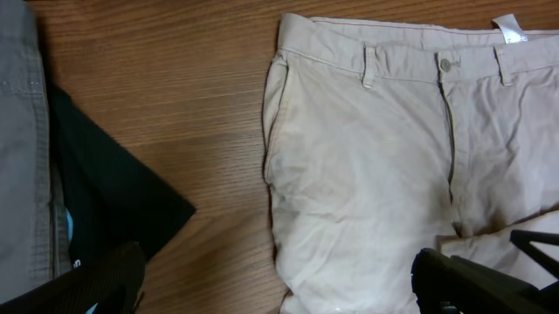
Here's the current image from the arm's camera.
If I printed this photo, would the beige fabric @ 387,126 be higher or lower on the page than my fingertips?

Higher

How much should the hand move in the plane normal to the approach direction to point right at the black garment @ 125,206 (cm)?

left 16.4, down 10.4

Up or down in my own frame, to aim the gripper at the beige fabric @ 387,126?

down

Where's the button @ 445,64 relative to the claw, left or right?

right

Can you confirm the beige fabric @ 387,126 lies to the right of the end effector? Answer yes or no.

Yes

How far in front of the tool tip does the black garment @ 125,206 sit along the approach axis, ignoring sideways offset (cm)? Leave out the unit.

17.3

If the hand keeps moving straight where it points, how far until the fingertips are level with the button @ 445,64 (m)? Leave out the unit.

0.319

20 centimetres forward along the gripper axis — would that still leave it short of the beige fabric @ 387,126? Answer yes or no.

Yes

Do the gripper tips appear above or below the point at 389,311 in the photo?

Above

